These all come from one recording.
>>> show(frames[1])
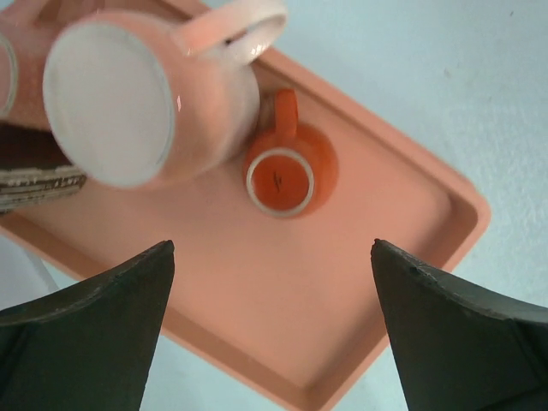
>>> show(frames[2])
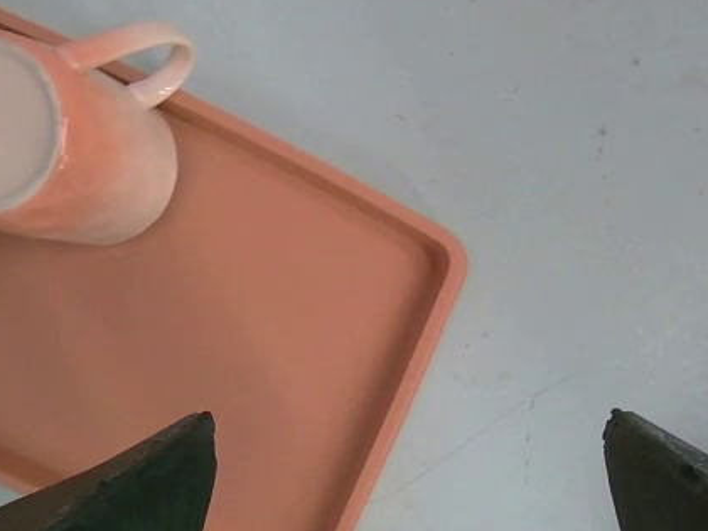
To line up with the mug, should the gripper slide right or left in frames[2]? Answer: left
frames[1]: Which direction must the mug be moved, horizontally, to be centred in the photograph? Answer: right
